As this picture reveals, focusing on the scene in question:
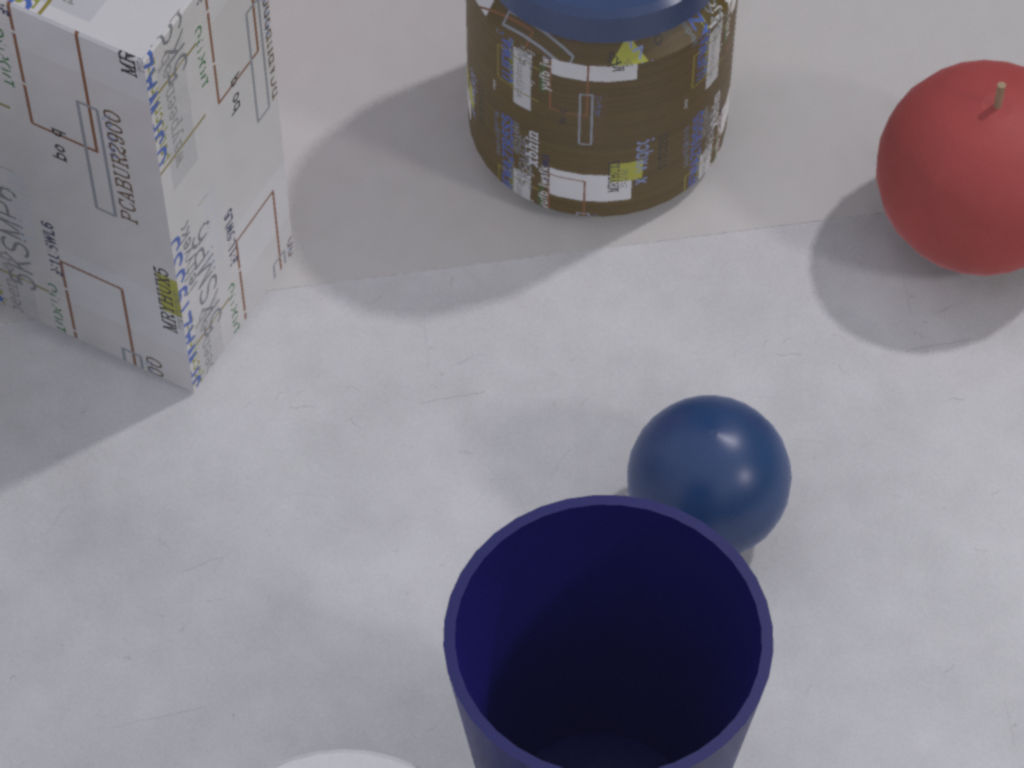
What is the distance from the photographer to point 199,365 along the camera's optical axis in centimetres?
98.3

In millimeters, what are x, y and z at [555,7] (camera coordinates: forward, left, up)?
(944, -13, 112)

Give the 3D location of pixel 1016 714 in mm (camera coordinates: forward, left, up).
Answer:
(928, -147, -96)

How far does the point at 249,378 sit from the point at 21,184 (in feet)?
0.328

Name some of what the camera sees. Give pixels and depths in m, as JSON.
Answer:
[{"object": "ball", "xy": [714, 467], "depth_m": 0.920}]

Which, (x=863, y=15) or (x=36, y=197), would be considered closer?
(x=36, y=197)

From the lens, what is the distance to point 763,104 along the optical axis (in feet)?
3.450

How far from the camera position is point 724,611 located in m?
0.844

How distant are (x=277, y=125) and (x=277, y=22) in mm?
119

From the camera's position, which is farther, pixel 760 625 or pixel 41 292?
pixel 41 292

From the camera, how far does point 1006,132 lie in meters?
0.967

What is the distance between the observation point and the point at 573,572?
2.819ft

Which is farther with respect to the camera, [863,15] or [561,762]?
[863,15]

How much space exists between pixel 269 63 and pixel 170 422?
4.79 inches

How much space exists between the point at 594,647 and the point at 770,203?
203 millimetres

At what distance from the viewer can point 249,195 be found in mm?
963

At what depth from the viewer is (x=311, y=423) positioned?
38.71 inches

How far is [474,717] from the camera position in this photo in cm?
80.3
